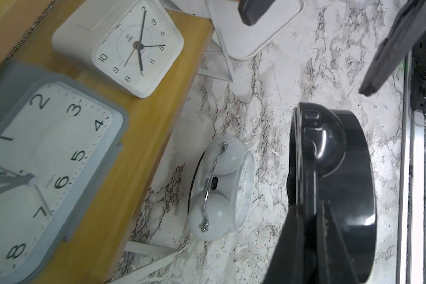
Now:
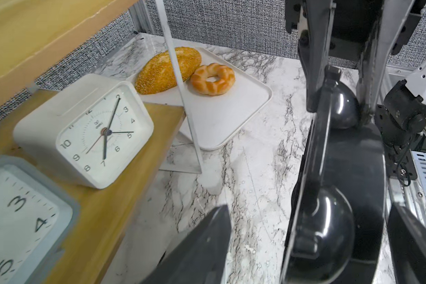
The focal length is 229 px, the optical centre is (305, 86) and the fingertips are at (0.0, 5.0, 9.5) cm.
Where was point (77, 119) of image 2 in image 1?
[108, 34]
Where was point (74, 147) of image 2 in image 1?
[111, 60]
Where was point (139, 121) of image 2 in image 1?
[168, 34]
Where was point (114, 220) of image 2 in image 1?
[161, 121]
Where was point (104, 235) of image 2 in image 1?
[152, 136]
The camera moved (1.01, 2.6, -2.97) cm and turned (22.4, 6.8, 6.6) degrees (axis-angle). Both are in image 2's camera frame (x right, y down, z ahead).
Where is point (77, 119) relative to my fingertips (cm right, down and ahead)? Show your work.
Same point in image 1: (108, 34)
Lens distortion: small, but non-square pixels can throw off triangulation
Depth by eye ≈ 20.2 cm
Right of the camera ≈ -20.2 cm
Down from the camera ≈ 2.7 cm
From the fingertips = (right, down, depth) - fingertips = (-20.2, 2.7, 20.2) - (0.0, 5.0, 9.5) = (-20.2, -2.3, 10.7) cm
Between the fingers? no
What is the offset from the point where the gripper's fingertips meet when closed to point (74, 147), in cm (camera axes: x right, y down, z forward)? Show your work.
Same point in image 1: (111, 60)
Lens distortion: small, but non-square pixels can throw off triangulation
Depth by eye ≈ 20.1 cm
Right of the camera ≈ -20.4 cm
Down from the camera ≈ 5.0 cm
From the fingertips = (right, down, depth) - fingertips = (-20.4, 5.0, 20.1) - (0.0, 5.0, 9.5) = (-20.4, 0.0, 10.6) cm
Between the fingers? no
